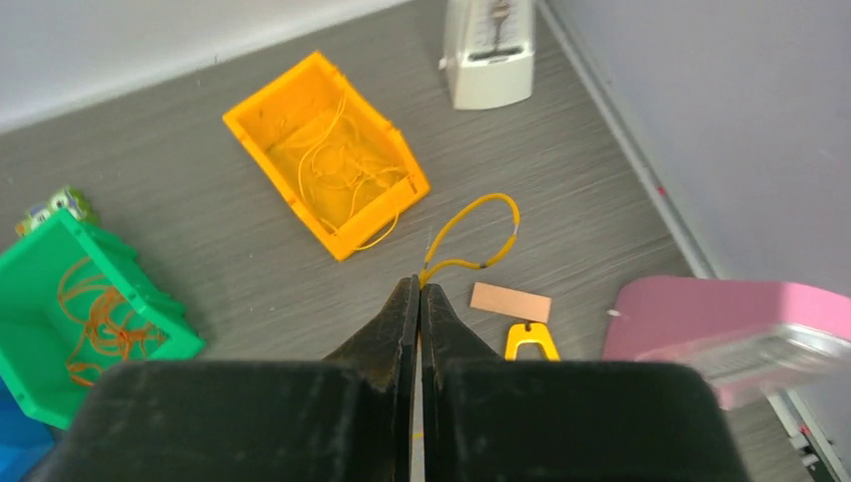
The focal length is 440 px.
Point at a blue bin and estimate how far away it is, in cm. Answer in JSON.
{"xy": [25, 434], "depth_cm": 38.6}
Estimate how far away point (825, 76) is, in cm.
30.5
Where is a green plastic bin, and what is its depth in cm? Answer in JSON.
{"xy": [39, 333], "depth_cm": 40.9}
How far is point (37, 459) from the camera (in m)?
0.39
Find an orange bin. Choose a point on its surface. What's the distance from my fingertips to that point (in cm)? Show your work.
Where the fingertips would meet: at (419, 291), depth ≈ 14.9 cm
Orange bin: at (332, 155), depth ≈ 49.1 cm
Forward = object depth − fingertip depth = 49.1 − 14.9 = 34.2 cm
Right of the fingertips ≈ -10.5 cm
Down from the fingertips ≈ -11.6 cm
Straight-line distance = √(forward² + right² + down²) = √(34.2² + (-10.5)² + (-11.6)²) = 37.6 cm
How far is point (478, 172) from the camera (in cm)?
48.1
